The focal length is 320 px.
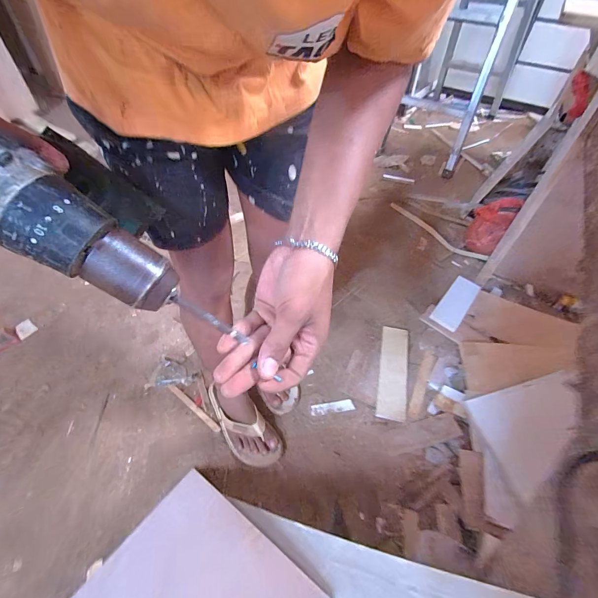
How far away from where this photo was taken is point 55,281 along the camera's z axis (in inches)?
46.50

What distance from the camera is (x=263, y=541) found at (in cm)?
51.8

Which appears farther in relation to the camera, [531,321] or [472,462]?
[531,321]

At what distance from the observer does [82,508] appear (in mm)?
718

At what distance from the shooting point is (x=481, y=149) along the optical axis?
1.84 m

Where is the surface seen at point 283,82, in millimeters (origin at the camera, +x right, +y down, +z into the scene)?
(-21, -301, 446)

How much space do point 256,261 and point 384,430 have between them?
0.59 meters

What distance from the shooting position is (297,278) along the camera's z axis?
283 millimetres

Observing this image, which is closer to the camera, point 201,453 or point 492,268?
point 201,453

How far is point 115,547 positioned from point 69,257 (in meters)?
0.78

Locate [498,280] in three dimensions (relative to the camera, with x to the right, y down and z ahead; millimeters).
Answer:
(725, -69, 1168)

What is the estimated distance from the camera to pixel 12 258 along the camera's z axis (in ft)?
4.06

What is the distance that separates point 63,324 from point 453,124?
2.40 metres

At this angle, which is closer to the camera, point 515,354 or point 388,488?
point 388,488

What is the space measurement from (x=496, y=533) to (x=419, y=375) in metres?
0.39

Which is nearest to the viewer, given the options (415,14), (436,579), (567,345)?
(415,14)

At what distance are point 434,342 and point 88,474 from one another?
0.99 metres

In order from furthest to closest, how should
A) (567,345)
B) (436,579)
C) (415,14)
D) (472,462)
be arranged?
(567,345) > (472,462) > (436,579) > (415,14)

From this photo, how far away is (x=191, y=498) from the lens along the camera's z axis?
0.70 metres

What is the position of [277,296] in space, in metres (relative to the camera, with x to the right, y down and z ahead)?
(-0.019, -0.002, 0.290)

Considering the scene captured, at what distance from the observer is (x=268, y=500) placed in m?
0.76

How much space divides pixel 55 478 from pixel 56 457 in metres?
0.05

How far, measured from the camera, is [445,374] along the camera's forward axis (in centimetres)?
94.5
